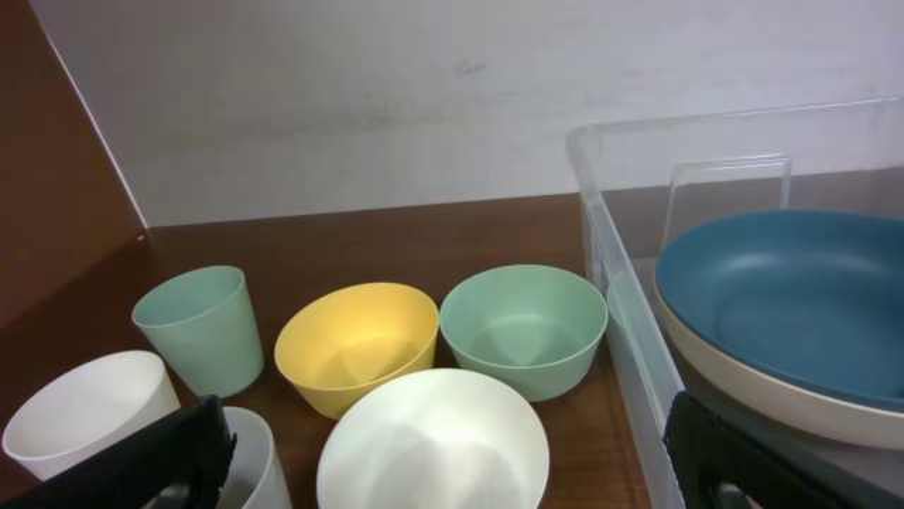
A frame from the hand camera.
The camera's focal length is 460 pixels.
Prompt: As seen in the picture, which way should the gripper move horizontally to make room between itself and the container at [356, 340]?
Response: Right

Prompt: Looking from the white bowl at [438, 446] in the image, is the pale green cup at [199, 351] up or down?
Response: Up

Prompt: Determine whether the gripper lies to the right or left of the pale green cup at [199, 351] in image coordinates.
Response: Right

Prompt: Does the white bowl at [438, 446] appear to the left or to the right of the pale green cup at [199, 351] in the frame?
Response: Right

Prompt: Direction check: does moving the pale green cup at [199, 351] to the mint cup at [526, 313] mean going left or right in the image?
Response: Right

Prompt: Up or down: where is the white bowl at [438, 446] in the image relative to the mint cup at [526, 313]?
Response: Down

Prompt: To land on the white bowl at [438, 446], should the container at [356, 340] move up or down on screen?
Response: Down

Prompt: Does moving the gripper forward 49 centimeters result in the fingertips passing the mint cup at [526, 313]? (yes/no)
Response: Yes

